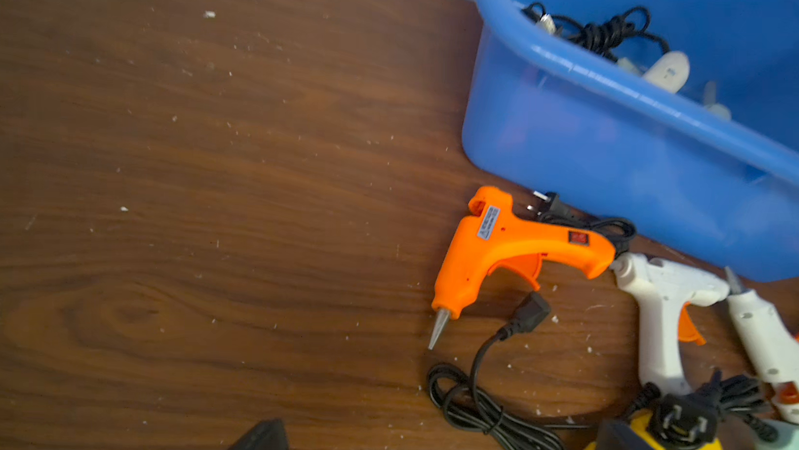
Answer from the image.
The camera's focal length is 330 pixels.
<question>Please say whether the orange glue gun @ (497, 239) lies to the right of the robot's hand.</question>
<answer>Yes</answer>
<question>How much lateral travel brings the tool tip in line with the orange trigger @ (689, 335)?</question>
<answer>Right by 20.5 centimeters</answer>
<question>Distance the end effector must still advance to draw level with the big white glue gun @ (666, 284)?</question>
<answer>16.0 centimeters</answer>
<question>What's the depth of the orange glue gun @ (497, 239) in this frame?</question>
<answer>22.8 centimeters</answer>
<question>How far in front of the tool tip does the orange trigger @ (689, 335) sit along the approach axis, ignoring sideways offset?</question>
<answer>14.1 centimeters</answer>
